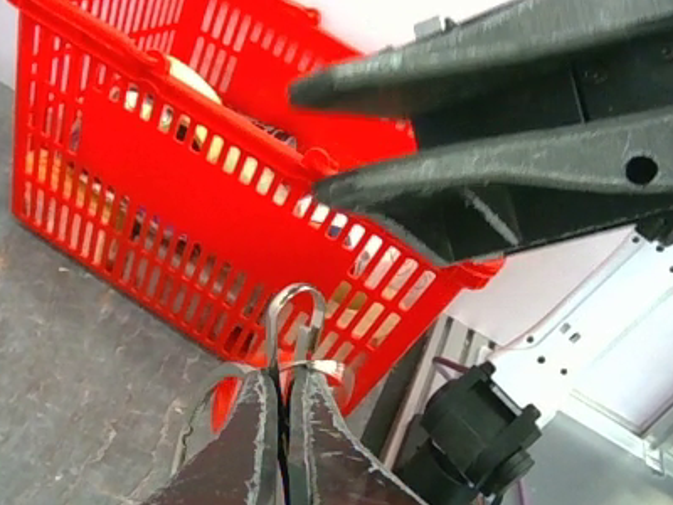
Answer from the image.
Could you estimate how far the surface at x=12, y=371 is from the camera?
55.9 centimeters
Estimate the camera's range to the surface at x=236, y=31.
82.8 centimeters
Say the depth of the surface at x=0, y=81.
88.8 centimeters
